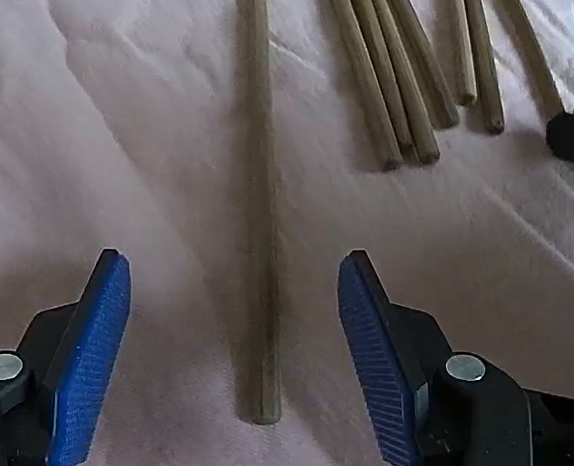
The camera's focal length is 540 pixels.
<question>I'd like the distance from the camera to the point at column 440, row 125.</question>
<answer>0.183 m</answer>
<question>Distance of the point at column 391, row 59 from the lens?</question>
<answer>0.191 m</answer>
<question>What depth would a depth sensor at the camera report for the point at column 481, row 150?</question>
<answer>0.182 m</answer>
